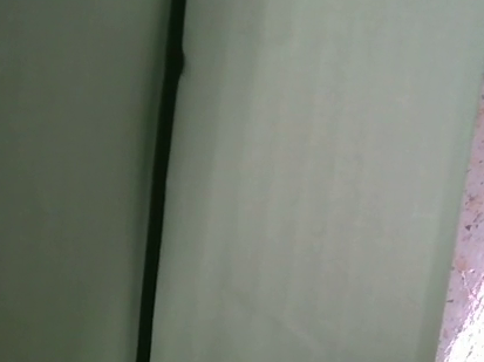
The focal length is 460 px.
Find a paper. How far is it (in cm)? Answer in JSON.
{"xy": [334, 47], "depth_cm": 5.9}
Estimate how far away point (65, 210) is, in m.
0.058
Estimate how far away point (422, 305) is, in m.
0.061
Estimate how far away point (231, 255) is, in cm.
6.0
